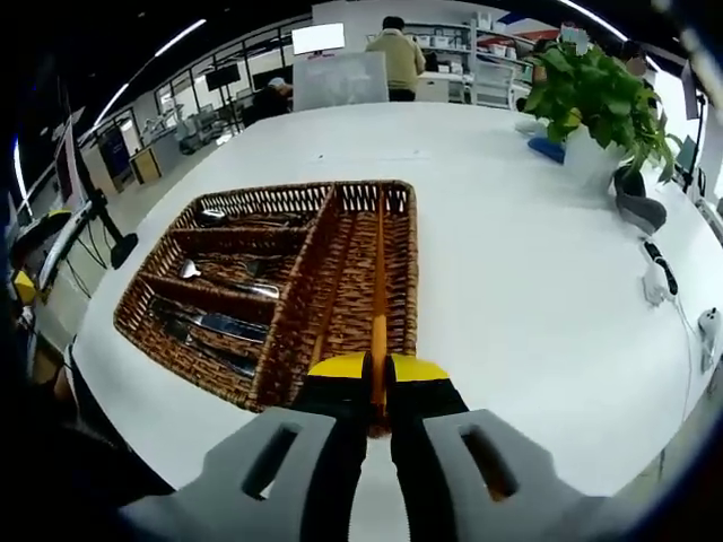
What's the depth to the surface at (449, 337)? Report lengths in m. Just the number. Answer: 0.185
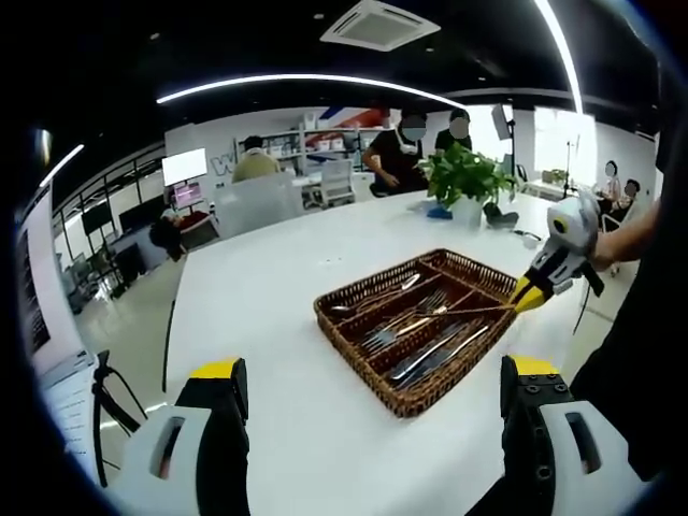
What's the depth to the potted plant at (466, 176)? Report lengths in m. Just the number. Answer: 0.731
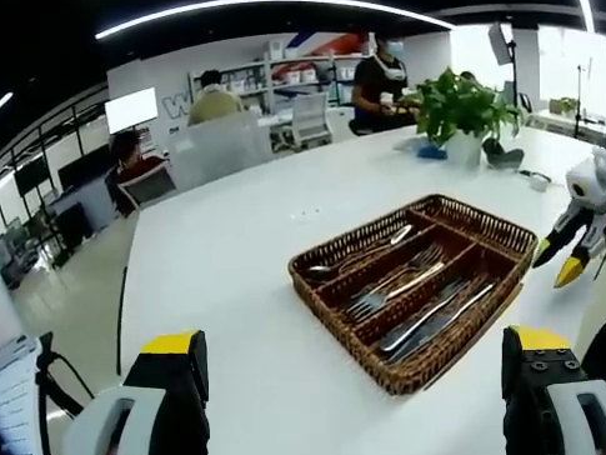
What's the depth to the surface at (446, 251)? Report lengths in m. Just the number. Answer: 0.399
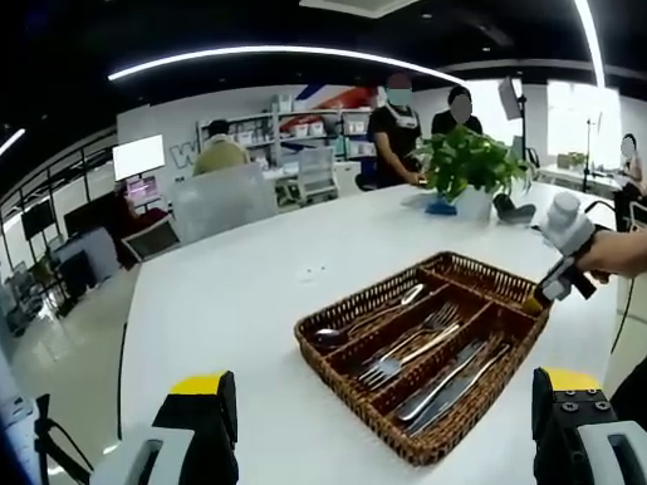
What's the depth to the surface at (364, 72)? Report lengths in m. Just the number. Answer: 5.347
